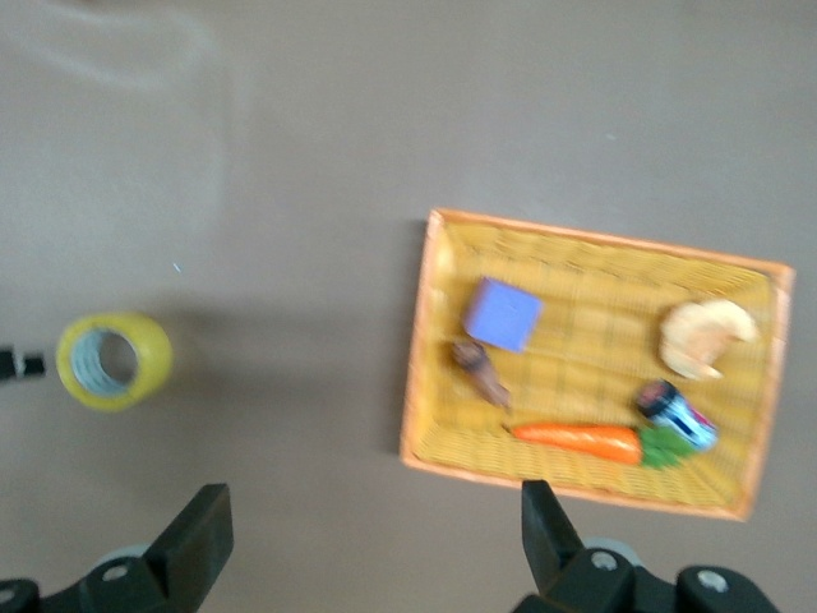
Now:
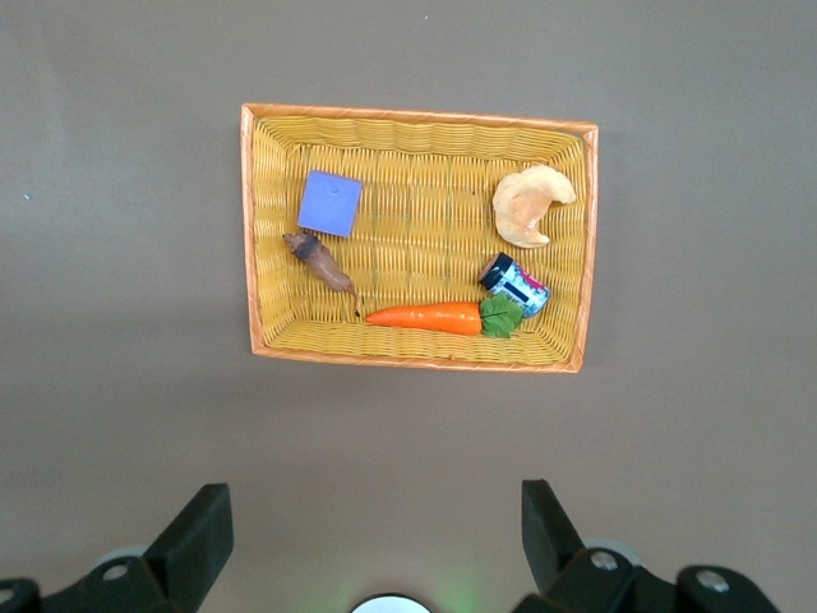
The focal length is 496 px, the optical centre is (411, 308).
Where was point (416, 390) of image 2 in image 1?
hidden
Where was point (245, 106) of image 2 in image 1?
[436, 211]
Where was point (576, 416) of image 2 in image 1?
[720, 560]
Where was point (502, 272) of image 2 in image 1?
[666, 402]
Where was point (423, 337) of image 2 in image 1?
[573, 461]
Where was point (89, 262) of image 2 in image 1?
[228, 340]
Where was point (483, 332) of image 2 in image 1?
[641, 464]
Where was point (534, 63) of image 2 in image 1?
[714, 192]
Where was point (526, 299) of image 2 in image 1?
[692, 434]
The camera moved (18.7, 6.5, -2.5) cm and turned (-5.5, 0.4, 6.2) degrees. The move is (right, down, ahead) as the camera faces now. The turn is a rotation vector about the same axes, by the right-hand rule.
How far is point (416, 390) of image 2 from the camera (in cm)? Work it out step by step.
Match in image 1: hidden, so can't triangulate
Depth ≈ 65.2 cm
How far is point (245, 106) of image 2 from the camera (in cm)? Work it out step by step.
Match in image 1: (436, 211)
Lens distortion: small
With the camera's turn undone = (436, 211) rotated by (5.5, -0.4, -6.2) degrees = (420, 159)
Parallax in x = 420 - 245 = 175 px
Pixels from centre = 420 - 411 = 9 px
Depth = (focal length * move right - pixels from centre * move ahead) / parallax = (496 * 18.7 - 9 * (-2.5)) / 175 = (9275.2 - (-22.5)) / 175 = 9297.7 / 175 = 53.1 cm
